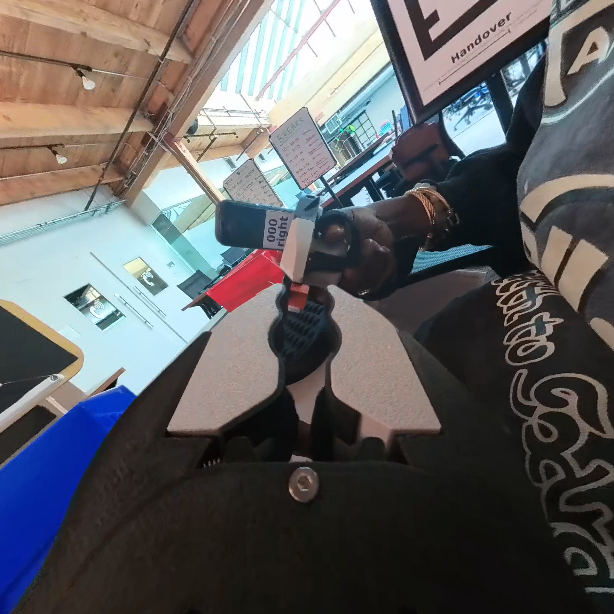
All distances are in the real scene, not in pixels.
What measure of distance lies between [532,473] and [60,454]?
1.614 feet

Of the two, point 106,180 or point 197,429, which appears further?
point 106,180

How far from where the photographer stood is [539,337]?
0.133 meters

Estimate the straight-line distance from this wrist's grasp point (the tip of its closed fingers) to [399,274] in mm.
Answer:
135

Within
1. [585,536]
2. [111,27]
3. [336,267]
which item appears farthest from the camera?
[111,27]

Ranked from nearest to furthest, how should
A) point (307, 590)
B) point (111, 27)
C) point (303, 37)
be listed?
point (307, 590), point (111, 27), point (303, 37)

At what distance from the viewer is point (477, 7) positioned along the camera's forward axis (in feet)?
1.304

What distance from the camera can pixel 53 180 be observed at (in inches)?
154.79

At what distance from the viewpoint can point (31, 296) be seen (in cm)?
372.3

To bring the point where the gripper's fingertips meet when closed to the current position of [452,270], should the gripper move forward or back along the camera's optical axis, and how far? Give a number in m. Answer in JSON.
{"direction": "forward", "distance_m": 0.181}

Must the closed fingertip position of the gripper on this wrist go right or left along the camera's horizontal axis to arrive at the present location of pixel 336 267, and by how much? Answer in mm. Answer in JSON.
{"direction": "right", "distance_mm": 24}

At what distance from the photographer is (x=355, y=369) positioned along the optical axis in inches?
3.10

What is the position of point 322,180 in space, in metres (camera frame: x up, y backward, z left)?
(0.730, -1.492, -0.090)

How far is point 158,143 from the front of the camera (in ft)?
14.173

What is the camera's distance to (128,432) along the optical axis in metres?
0.062

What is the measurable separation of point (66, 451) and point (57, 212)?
577.9 centimetres

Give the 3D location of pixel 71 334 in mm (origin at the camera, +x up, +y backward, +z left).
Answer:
(-426, -3920, 3579)

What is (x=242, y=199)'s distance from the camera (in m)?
1.609

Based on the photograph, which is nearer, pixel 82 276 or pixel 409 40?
pixel 409 40

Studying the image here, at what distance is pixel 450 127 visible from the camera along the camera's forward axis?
3948 mm

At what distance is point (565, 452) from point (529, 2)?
0.600 metres

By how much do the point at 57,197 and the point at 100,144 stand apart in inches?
48.34

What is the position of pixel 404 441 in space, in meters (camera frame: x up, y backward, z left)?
(-0.032, -0.061, -0.023)

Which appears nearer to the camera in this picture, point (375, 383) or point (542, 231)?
point (375, 383)

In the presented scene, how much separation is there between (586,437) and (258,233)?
26.4cm

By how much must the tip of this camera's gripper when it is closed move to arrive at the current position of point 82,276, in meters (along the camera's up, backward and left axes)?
(0.500, -4.157, 3.749)

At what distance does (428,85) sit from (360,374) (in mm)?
596
